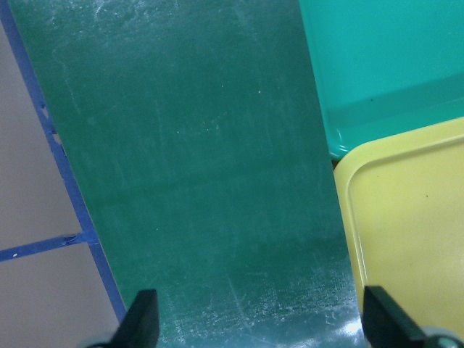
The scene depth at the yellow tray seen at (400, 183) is 278 mm.
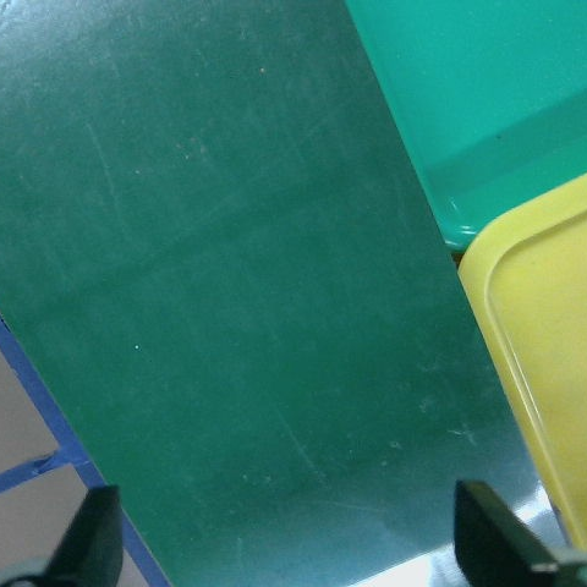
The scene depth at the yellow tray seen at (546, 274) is 270 mm.
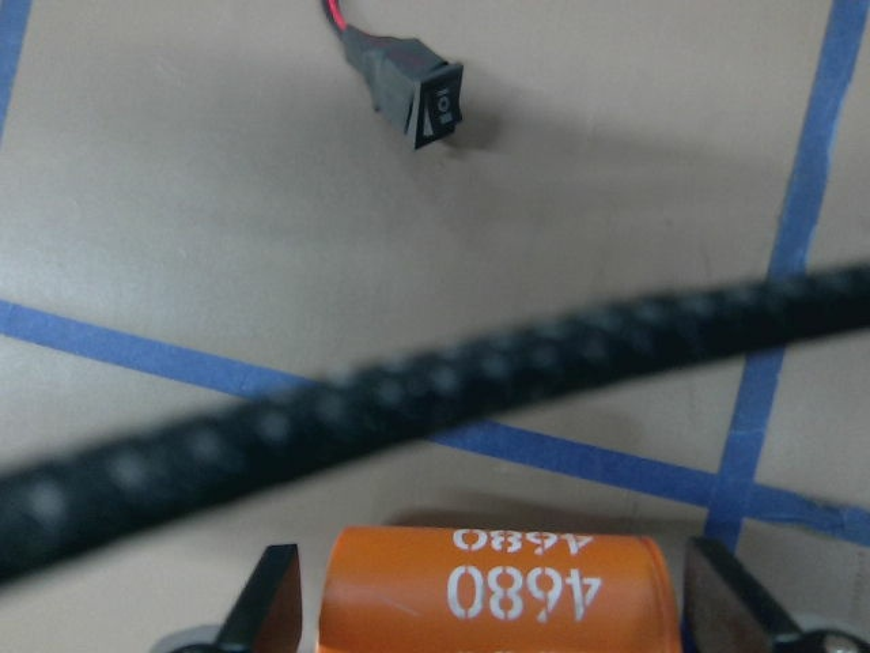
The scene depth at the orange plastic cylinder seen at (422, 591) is 138 mm.
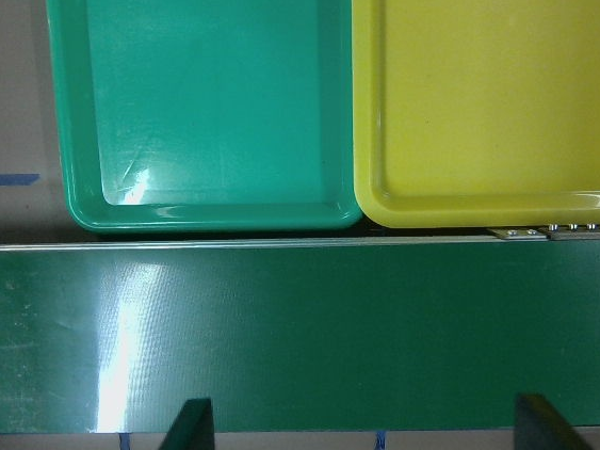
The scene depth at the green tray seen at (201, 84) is 417 mm.
